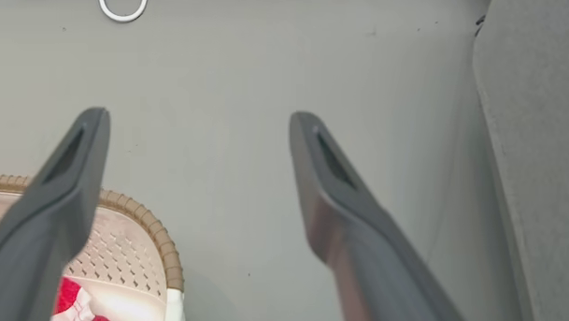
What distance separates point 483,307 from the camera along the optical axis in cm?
41.8

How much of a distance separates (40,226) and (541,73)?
28.8 cm

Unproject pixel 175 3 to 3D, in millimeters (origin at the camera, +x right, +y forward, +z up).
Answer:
(-156, 620, 225)

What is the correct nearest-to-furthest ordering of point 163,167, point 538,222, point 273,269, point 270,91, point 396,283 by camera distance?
point 396,283 < point 538,222 < point 273,269 < point 163,167 < point 270,91

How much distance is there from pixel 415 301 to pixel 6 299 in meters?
0.057

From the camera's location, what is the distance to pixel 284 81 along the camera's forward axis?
0.543 m

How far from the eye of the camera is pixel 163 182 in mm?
474

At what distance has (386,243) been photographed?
7.8 centimetres

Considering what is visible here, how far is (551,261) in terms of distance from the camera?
0.894 feet

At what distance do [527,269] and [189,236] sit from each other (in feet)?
0.901

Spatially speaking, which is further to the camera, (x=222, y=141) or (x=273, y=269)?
(x=222, y=141)

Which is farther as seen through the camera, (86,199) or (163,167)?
(163,167)

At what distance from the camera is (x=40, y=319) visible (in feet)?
0.218

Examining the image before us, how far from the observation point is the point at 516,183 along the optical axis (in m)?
0.316

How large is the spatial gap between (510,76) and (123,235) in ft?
0.927

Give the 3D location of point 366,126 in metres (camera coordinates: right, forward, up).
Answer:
(0.085, 0.510, 0.037)

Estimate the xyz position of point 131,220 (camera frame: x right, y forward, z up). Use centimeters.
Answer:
(-9.9, 29.0, -3.9)

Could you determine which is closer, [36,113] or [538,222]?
[538,222]

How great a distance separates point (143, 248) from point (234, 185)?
17.3 cm

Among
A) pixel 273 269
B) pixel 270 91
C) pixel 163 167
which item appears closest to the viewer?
pixel 273 269

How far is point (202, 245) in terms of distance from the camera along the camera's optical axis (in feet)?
1.448

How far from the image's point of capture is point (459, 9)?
0.599 metres

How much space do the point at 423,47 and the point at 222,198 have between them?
0.999 ft
